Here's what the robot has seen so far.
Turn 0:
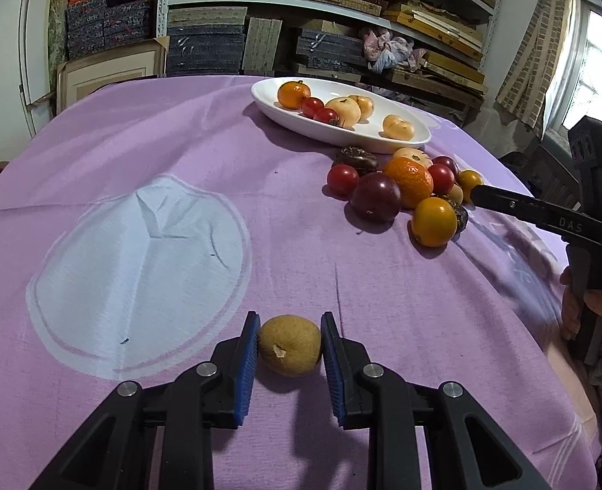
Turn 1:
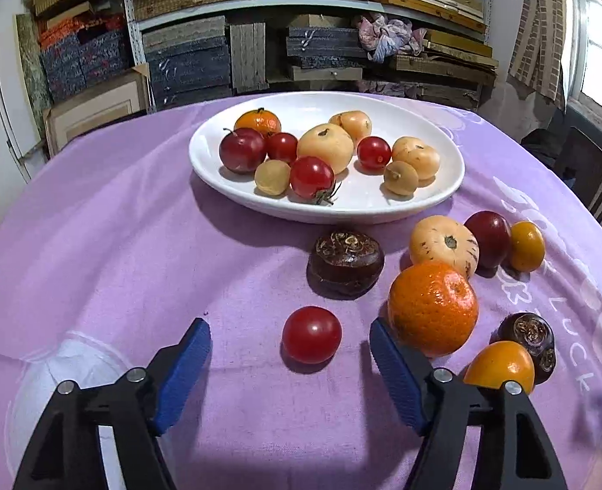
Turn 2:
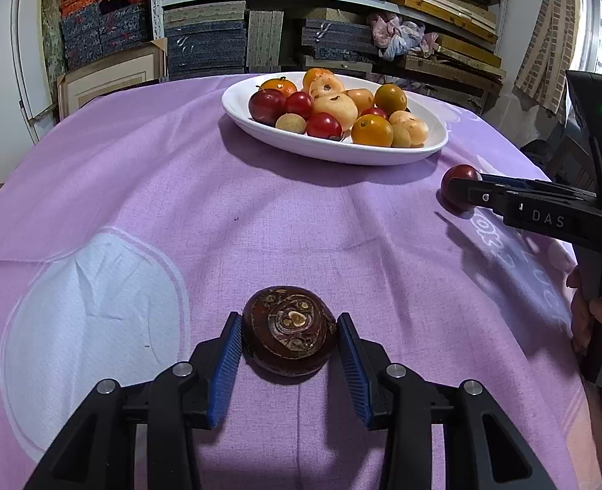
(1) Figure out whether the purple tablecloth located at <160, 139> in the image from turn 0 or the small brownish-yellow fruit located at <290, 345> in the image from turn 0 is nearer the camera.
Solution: That would be the small brownish-yellow fruit.
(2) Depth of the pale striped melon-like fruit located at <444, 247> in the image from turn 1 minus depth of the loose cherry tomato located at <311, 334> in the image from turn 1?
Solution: The pale striped melon-like fruit located at <444, 247> in the image from turn 1 sits 2.6 centimetres further back.
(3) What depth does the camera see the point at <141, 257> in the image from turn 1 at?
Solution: Estimated at 16.4 centimetres.
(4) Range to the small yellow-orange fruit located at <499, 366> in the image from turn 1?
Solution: About 8.5 centimetres from the camera.
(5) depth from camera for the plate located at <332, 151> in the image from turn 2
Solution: It's roughly 19.1 centimetres from the lens.
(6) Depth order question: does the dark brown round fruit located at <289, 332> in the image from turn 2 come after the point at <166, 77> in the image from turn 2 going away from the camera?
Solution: no
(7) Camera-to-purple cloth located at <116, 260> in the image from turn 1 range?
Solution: Looks like 16.0 centimetres.
